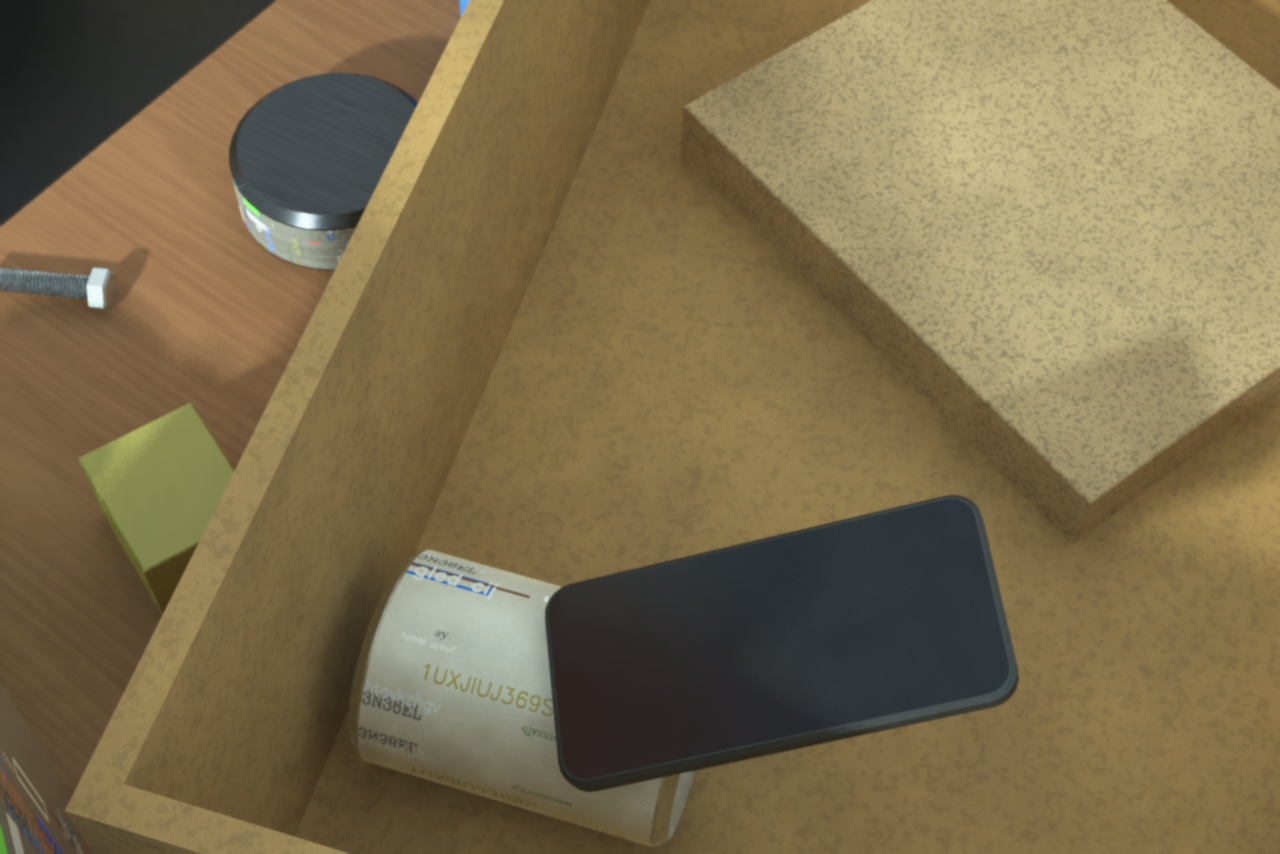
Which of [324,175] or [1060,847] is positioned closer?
[1060,847]

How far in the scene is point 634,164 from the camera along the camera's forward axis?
2.611 feet

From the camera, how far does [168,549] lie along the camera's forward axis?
648 millimetres

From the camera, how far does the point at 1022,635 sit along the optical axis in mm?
677

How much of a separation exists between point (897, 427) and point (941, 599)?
0.593 feet

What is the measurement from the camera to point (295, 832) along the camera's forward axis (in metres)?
0.630

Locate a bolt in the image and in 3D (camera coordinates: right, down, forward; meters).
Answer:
(63,285), at (-0.233, -0.057, 0.745)

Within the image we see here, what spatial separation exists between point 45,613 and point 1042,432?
1.227 ft

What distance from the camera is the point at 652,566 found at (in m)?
0.586

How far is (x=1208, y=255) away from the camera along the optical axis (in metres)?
0.733

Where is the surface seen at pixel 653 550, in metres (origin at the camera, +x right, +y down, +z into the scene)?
(0.005, 0.046, 0.693)

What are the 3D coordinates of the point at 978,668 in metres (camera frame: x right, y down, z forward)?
(0.099, 0.070, 0.539)

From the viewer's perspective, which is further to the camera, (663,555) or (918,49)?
(918,49)

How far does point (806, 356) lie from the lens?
74.3 centimetres

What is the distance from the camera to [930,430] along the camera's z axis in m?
0.724

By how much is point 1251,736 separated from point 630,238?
0.314m

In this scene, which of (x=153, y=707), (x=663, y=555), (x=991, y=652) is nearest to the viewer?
(x=153, y=707)

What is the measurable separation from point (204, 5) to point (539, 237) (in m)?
1.210

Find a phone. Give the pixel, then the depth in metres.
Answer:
(778, 645), 0.560 metres
